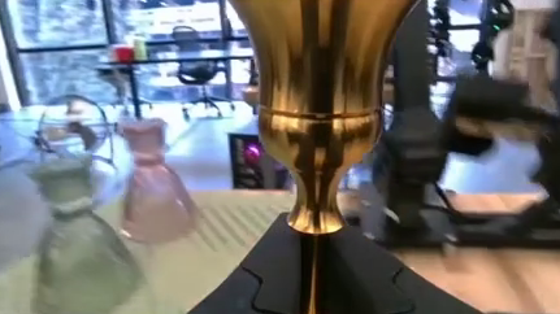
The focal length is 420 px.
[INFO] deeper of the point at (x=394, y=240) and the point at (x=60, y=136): point at (x=60, y=136)
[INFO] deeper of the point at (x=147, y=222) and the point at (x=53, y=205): point at (x=147, y=222)
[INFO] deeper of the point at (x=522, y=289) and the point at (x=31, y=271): point at (x=522, y=289)
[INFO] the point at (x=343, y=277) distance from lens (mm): 76
